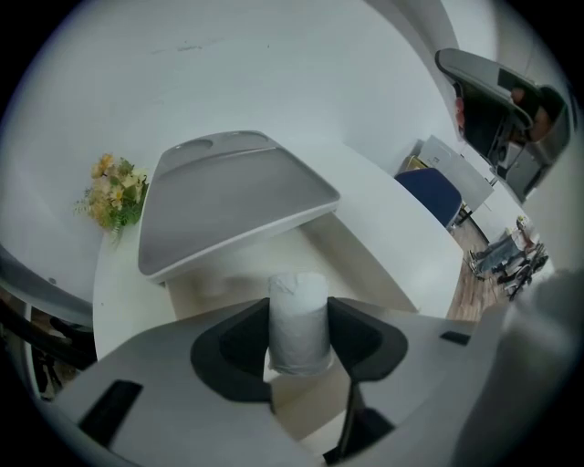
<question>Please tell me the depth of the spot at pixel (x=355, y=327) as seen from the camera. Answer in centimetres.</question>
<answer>Approx. 6.0 centimetres.</answer>
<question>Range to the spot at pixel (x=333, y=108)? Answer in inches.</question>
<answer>Approx. 14.6 inches.</answer>
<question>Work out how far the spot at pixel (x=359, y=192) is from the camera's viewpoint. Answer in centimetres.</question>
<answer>Approx. 30.9 centimetres.</answer>
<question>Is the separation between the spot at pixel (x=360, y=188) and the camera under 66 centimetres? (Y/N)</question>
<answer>Y.</answer>
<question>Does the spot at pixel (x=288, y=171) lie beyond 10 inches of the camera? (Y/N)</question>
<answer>N.</answer>
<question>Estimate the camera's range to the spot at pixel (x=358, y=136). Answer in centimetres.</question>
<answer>Approx. 52.1 centimetres.</answer>
